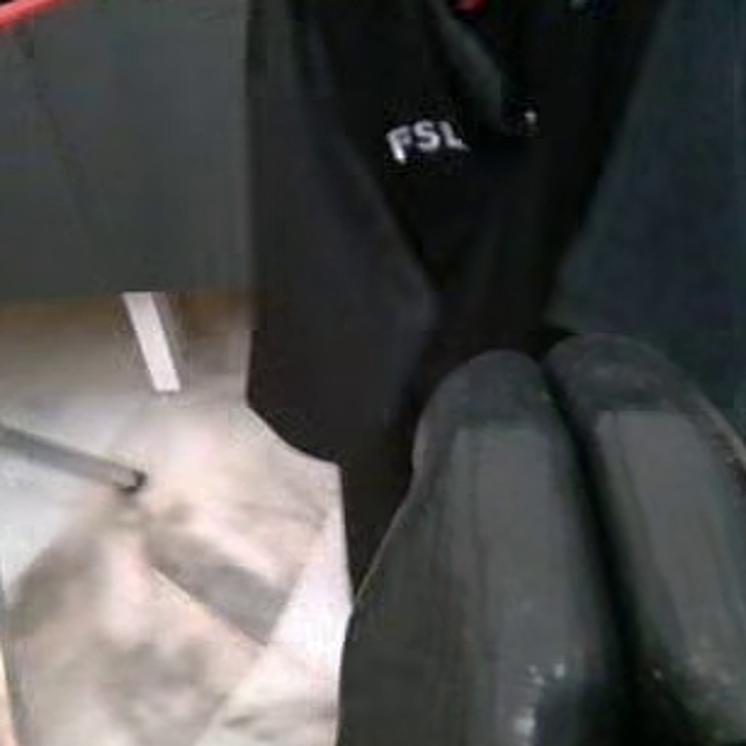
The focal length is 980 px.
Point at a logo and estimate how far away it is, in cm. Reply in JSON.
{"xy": [431, 137], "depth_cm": 47.0}
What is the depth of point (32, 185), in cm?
92.0
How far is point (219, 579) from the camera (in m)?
1.054
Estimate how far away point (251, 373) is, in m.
0.558
